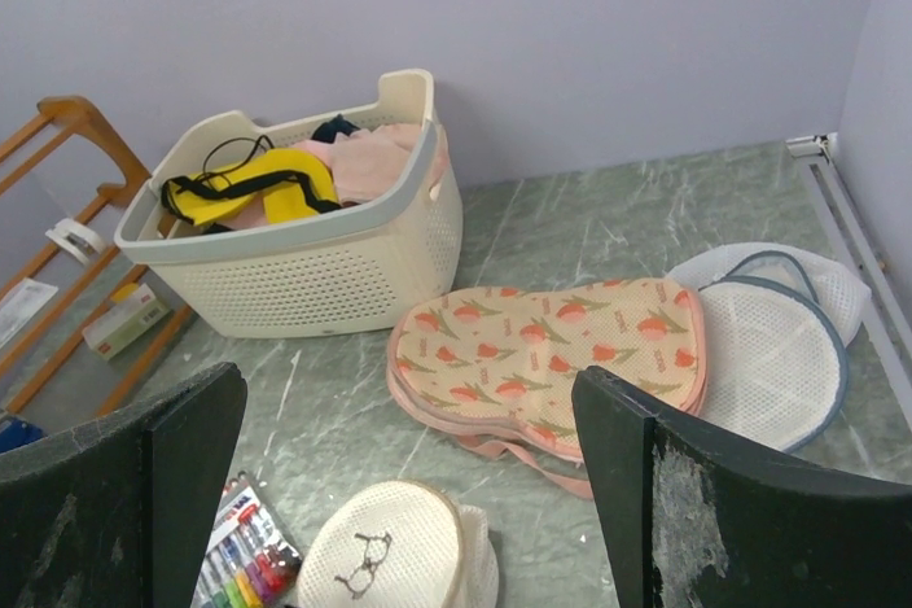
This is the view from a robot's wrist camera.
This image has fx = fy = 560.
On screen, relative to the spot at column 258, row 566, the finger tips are higher.
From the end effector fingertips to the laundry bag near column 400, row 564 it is 34.1 centimeters.
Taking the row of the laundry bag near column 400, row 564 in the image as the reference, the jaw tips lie above it.
